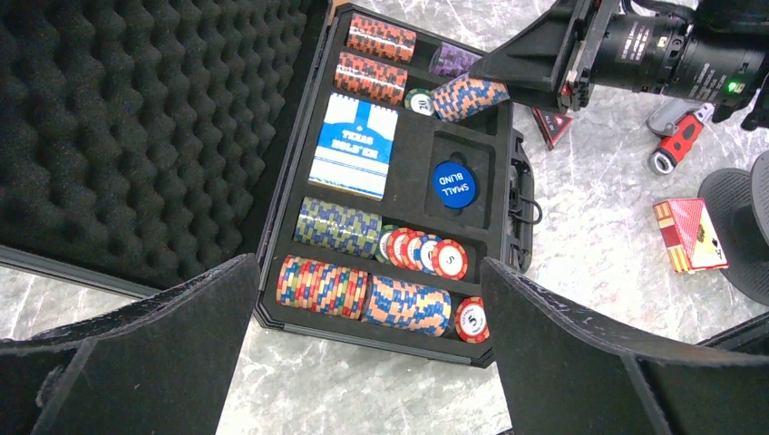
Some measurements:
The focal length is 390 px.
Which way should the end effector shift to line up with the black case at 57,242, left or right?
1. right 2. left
2
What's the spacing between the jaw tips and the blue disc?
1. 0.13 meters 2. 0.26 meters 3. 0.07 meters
2
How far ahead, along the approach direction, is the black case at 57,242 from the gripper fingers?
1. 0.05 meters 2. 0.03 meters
2
